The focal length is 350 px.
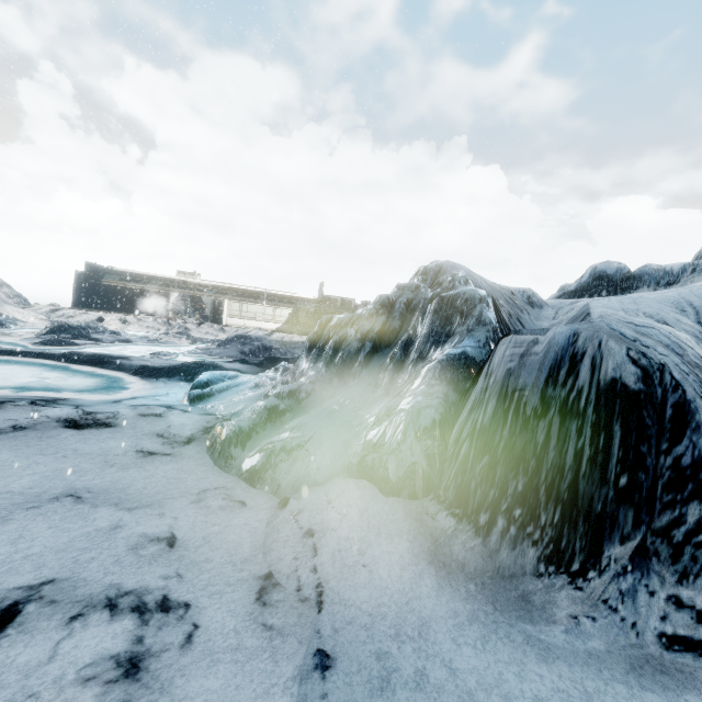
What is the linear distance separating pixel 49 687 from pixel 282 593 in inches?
72.8

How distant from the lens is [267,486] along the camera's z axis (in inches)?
235

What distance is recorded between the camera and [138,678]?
264cm

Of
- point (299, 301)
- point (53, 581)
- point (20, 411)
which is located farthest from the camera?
point (299, 301)

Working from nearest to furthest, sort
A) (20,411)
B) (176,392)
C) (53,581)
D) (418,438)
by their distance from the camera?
(53,581), (418,438), (20,411), (176,392)

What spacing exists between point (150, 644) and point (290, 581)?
4.44 ft

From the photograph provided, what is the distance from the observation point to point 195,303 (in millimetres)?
44781

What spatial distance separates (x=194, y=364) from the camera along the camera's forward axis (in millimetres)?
14523

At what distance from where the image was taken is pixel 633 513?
3.06m

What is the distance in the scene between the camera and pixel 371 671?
111 inches

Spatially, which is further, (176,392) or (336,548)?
(176,392)

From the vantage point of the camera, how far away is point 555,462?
3.60 m

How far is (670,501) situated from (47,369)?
18239mm

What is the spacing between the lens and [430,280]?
9.89 metres

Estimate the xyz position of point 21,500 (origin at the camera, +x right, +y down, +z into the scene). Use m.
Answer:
(-4.53, 2.06, 4.83)

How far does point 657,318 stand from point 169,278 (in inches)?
1655

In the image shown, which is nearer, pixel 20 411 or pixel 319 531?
pixel 319 531

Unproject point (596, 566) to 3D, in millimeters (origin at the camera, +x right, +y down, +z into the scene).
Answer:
(2173, 1911, 3111)

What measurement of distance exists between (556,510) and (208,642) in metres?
3.42

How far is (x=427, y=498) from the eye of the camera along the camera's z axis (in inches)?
187

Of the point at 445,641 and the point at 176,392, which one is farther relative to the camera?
the point at 176,392

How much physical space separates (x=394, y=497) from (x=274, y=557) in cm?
171

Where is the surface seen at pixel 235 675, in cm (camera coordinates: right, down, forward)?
(-93, 259, 281)
